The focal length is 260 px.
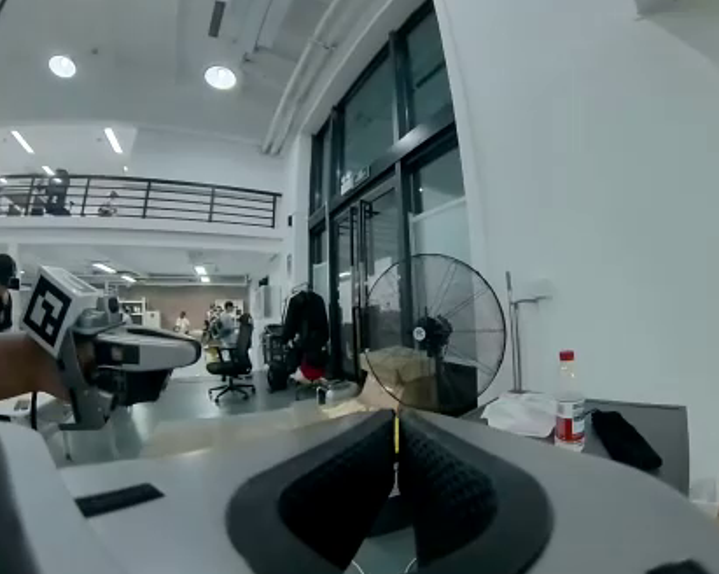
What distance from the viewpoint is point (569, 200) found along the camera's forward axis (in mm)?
875

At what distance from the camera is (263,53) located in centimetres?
336.2

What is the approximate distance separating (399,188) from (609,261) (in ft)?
6.11

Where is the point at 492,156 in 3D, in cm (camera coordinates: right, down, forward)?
(68.8, -70.2, 121.1)

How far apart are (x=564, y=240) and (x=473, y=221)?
0.51 meters

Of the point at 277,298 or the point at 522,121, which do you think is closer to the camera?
the point at 522,121

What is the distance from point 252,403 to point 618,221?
394.0 centimetres

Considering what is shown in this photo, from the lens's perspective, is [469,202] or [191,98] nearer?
[469,202]

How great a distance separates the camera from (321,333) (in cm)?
349.3

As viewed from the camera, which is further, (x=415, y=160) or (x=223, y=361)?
(x=223, y=361)

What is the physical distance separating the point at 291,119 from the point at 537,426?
557.1 cm

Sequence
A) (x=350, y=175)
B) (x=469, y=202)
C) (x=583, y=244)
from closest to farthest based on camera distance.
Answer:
(x=583, y=244) < (x=469, y=202) < (x=350, y=175)

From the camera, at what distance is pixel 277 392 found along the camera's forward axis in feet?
12.16

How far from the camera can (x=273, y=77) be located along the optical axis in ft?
12.70

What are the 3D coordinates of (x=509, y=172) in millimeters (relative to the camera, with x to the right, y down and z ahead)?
(734, -580, 1126)

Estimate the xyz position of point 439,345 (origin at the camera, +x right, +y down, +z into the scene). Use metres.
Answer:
(0.392, 0.292, 1.248)

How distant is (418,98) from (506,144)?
5.609ft

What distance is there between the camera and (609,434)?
0.40 metres

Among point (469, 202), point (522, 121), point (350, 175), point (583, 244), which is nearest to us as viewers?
point (583, 244)

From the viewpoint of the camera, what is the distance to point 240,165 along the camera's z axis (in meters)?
5.33

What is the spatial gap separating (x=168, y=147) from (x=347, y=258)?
4671 millimetres

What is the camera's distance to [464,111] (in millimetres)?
1353

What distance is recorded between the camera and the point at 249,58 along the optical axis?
3411mm
